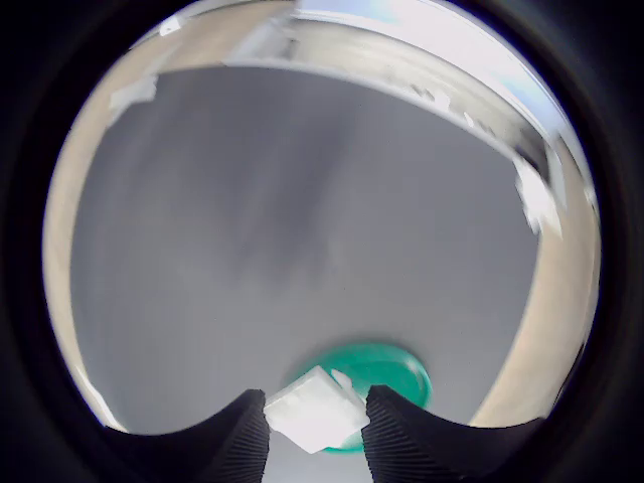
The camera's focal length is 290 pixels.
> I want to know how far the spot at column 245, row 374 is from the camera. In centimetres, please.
13.3 cm
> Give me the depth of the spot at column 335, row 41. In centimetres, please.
16.0 cm
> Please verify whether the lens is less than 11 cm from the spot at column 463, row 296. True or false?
false
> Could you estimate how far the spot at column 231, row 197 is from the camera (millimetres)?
134 mm
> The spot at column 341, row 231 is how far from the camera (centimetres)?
13.7 cm
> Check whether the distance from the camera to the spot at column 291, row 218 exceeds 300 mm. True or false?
false
